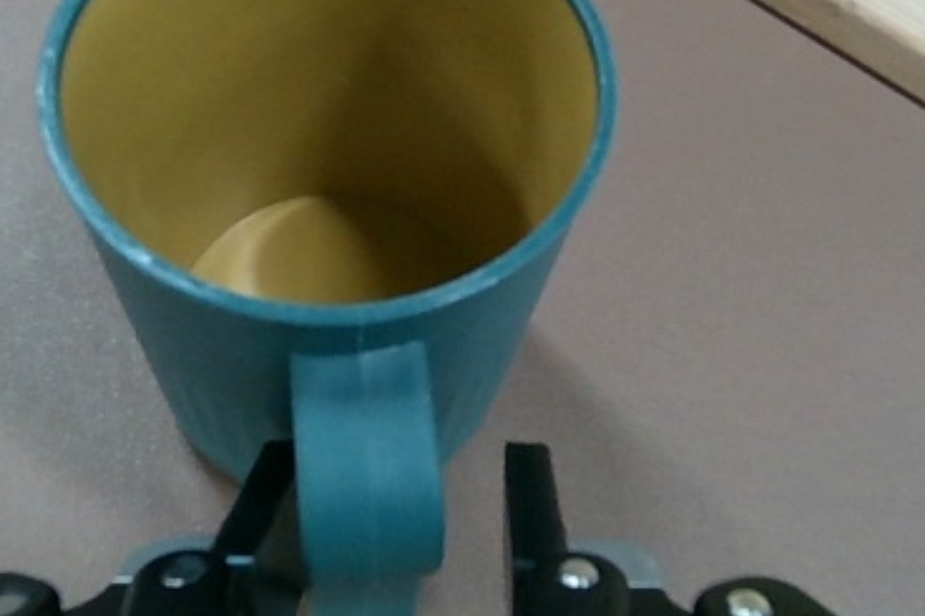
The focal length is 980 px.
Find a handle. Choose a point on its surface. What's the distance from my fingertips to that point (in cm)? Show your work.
Where the fingertips would meet: pixel (404, 535), depth ≈ 16.4 cm
Handle: pixel (370, 506), depth ≈ 11.5 cm
Ahead = object depth - fingertip depth = 11.5 - 16.4 = -4.9 cm
Right of the fingertips ≈ -0.1 cm
Down from the fingertips ≈ -2.2 cm
Distance = √(ahead² + right² + down²) = √((-4.9)² + (-0.1)² + (-2.2)²) = 5.4 cm
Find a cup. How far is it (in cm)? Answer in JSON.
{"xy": [325, 86], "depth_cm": 19.7}
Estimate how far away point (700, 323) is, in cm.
23.2
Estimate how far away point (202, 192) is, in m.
0.201
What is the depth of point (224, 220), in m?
0.217
